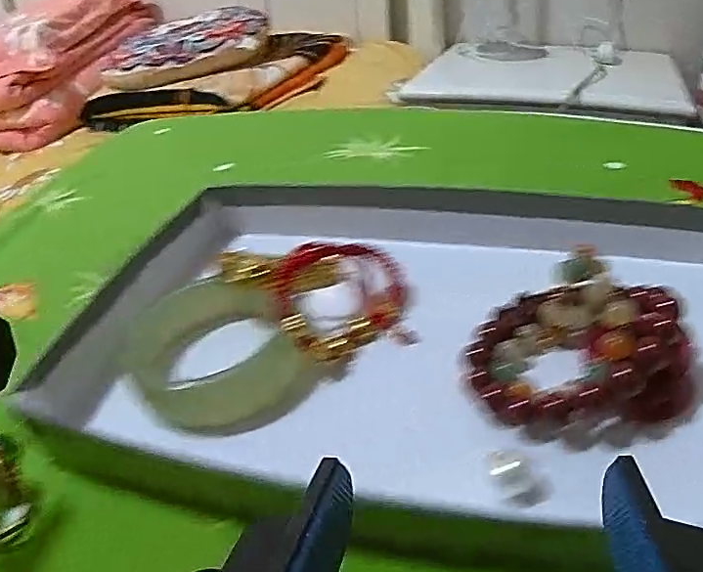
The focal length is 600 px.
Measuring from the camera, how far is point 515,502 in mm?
173

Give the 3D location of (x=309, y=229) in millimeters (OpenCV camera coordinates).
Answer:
(-23, -30, 321)

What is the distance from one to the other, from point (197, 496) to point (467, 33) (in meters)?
1.37

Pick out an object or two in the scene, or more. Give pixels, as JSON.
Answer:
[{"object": "dark red bead bracelet", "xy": [587, 356]}, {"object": "small clear bead", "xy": [510, 470]}, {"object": "pale green jade bangle", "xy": [225, 371]}]

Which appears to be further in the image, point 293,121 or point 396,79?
point 396,79

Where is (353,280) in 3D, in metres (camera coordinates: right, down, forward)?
(0.001, -0.003, 0.285)

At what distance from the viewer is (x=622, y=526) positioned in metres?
0.09

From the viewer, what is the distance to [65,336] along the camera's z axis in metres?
0.24

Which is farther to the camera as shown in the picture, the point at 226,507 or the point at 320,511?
the point at 226,507

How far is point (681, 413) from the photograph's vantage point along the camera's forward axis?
7.35 inches

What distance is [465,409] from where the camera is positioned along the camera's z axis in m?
0.21

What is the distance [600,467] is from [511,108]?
922mm

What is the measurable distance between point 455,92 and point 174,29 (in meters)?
0.64

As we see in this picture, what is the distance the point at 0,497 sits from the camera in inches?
7.90

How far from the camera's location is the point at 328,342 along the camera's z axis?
23.6 centimetres

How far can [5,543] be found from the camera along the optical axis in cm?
19.0

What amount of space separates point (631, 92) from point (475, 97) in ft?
0.92

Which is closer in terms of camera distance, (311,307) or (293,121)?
(311,307)
